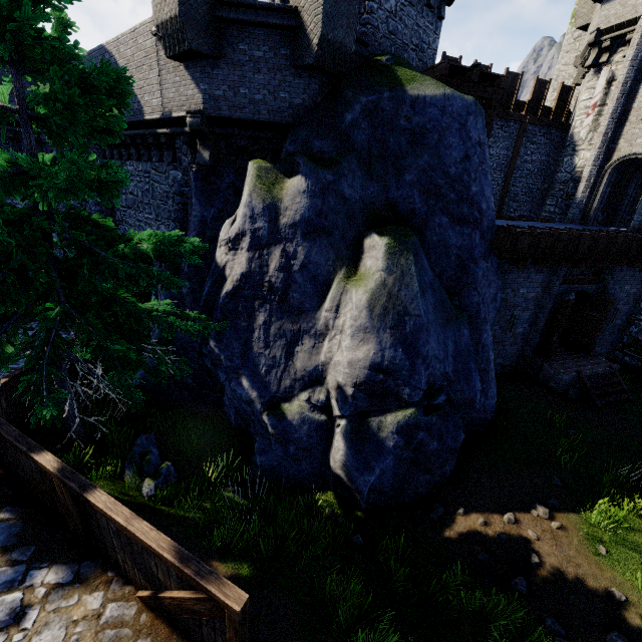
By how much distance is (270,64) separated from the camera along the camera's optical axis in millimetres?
8641

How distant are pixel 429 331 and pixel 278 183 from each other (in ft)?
18.0

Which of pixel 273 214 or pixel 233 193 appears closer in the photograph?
pixel 273 214

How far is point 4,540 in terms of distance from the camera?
469cm

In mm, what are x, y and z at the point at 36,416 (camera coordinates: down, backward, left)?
(1275, -4273, 3786)

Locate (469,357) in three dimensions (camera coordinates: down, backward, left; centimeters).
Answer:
(104, -912, -423)

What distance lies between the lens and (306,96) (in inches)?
353

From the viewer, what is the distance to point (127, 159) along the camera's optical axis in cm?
1357

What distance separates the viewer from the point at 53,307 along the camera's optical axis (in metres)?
5.61

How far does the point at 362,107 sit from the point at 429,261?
463cm

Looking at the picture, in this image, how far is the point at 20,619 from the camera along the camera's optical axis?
3969 millimetres

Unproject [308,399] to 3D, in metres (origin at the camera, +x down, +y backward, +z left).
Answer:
(1.95, -7.96, 0.31)

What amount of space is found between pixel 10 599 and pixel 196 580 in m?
2.95

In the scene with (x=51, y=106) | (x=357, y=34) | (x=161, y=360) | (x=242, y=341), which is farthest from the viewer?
(x=357, y=34)

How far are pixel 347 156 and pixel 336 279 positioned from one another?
3.37 m

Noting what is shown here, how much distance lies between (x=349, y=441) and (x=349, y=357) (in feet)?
6.51

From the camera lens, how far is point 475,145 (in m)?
9.79

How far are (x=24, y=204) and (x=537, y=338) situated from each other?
25449 mm

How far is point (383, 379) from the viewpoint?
24.6 feet

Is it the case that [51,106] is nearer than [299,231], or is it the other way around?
[51,106]

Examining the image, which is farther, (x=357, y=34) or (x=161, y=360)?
(x=357, y=34)

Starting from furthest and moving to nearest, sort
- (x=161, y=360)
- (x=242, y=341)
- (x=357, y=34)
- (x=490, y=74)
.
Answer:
1. (x=490, y=74)
2. (x=357, y=34)
3. (x=242, y=341)
4. (x=161, y=360)

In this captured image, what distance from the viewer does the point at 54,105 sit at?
4883mm
